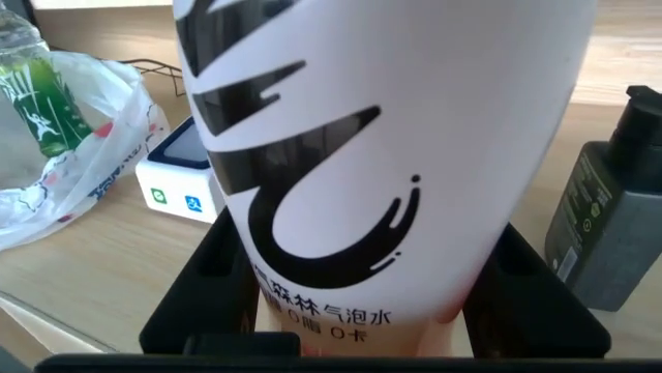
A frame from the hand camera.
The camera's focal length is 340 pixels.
Comparing the point at column 55, row 290 with the dark grey pump bottle at column 610, row 228, the nearer to the camera is the dark grey pump bottle at column 610, row 228.
From the lens, the point at column 65, row 119 is about 44.4 cm away.
The distance from the camera to the point at column 90, row 222 is 36.6 cm.
Between the point at column 82, row 105 and the point at column 126, row 314, the one closer to the camera is the point at column 126, row 314.
The point at column 570, row 200 sits 23.4 cm from the camera.
Between the point at column 126, row 314 and the dark grey pump bottle at column 610, row 228, the distance is 34.6 cm.
